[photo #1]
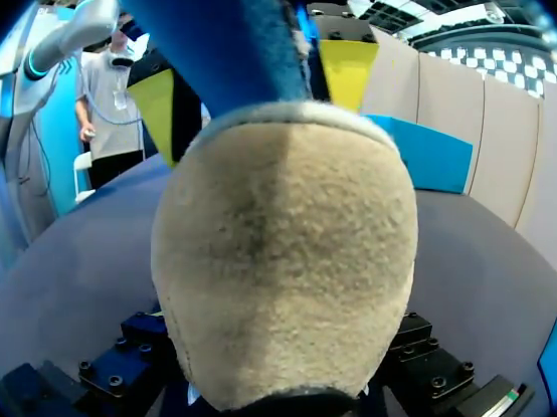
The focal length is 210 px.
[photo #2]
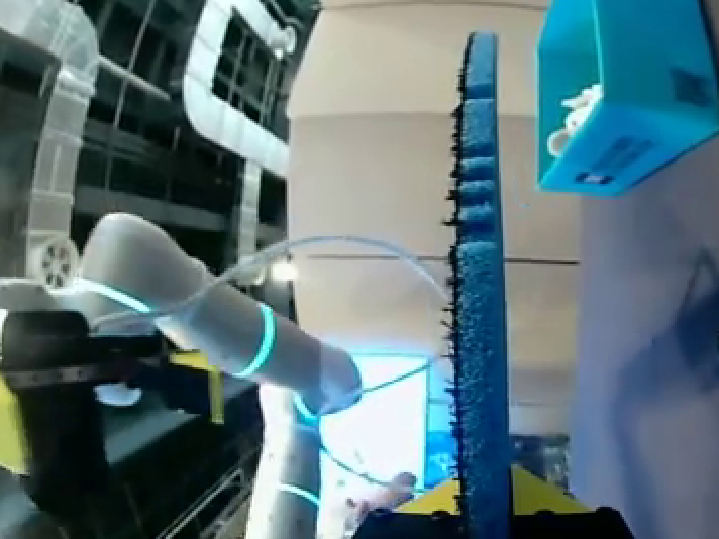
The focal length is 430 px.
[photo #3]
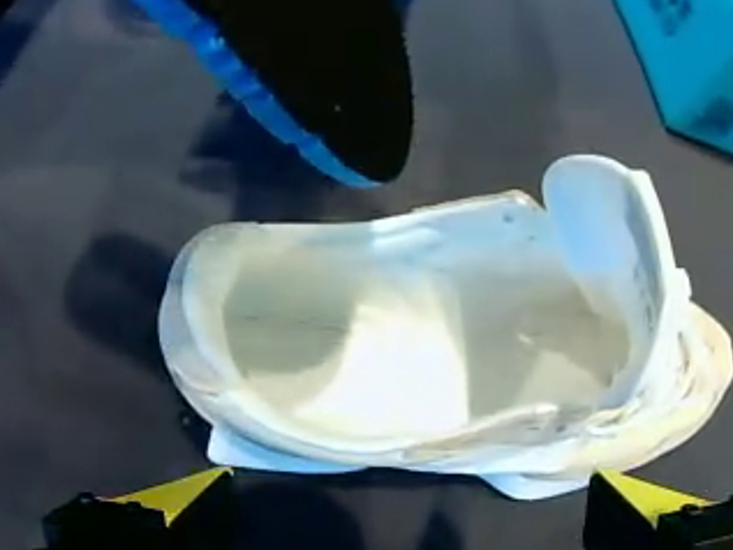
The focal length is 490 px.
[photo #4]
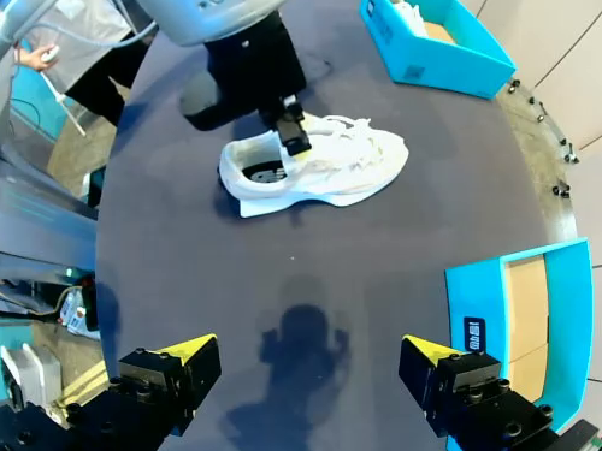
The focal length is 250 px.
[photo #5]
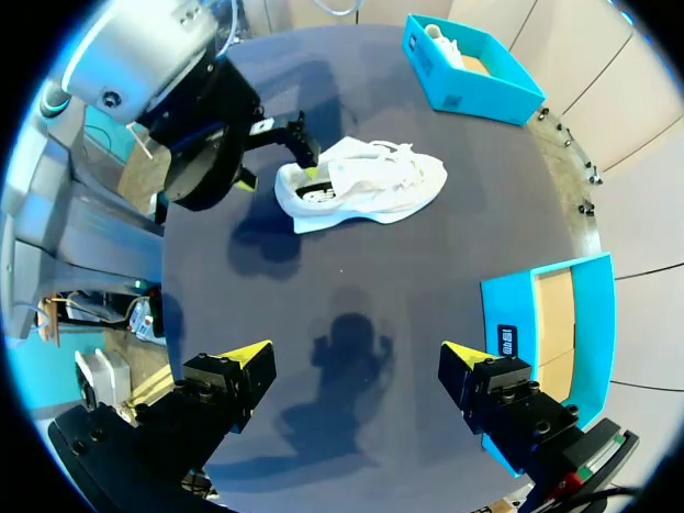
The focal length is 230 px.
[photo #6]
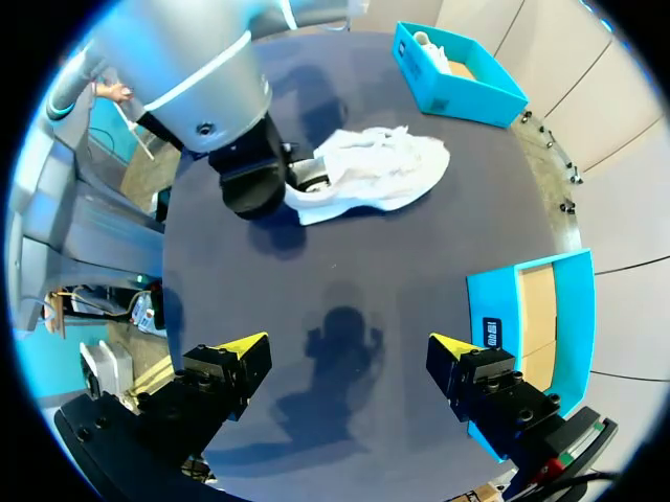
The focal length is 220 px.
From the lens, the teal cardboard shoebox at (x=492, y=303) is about 30.1cm away.
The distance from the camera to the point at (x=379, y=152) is 31.4cm.
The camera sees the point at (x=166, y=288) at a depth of 36.2cm.
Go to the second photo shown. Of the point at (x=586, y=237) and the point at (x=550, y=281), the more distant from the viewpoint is the point at (x=550, y=281).
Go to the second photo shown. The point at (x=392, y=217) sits 196.4cm from the camera.
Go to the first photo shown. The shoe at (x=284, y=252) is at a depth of 4.6cm.
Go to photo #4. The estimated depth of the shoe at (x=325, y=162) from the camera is 30.2cm.
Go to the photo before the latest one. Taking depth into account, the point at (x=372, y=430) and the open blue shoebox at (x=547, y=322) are 42.5cm apart.
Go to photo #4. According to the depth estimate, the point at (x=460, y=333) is 31.2cm from the camera.
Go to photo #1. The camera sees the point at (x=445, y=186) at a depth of 40.0cm.
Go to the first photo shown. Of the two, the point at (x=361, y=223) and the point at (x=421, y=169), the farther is the point at (x=421, y=169).
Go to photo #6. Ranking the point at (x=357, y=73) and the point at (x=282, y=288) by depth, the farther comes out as the point at (x=357, y=73).
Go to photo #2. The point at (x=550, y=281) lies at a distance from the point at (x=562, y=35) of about 142.5cm.
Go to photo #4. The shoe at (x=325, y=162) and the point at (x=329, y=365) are 28.7cm apart.
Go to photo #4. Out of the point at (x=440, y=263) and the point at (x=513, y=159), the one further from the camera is the point at (x=513, y=159).
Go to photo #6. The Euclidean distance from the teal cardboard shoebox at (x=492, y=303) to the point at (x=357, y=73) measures 66.5cm.
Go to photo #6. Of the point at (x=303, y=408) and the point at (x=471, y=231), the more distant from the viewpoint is the point at (x=471, y=231).
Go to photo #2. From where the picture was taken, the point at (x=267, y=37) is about 675.7cm away.
